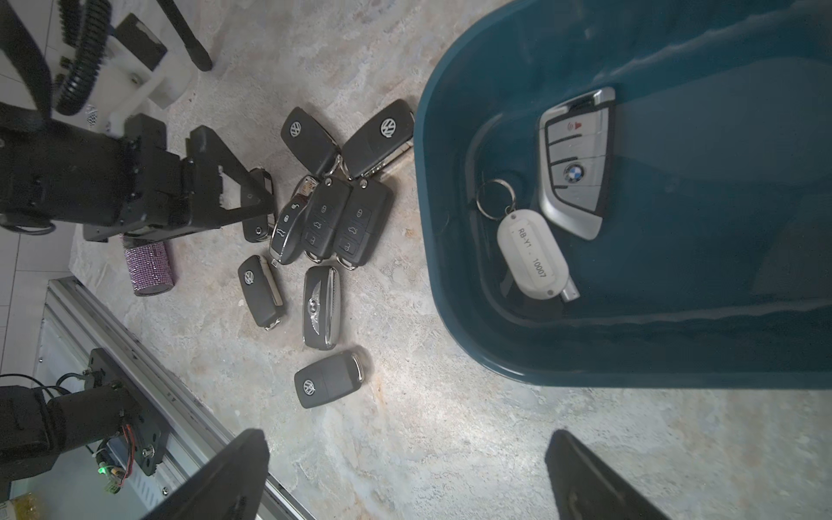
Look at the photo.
If someone wants the gripper to touch the silver car key located at <576, 162>, which way, right or left, should they move it in the camera's view?
Right.

A crop window starts centred on the image; to move it farther from the storage box located at <676, 342>, should it slide left or right?
Left.

If someone said the camera shows the white tag located at <531, 251> on the gripper's left, would you disagree or agree?
Disagree.

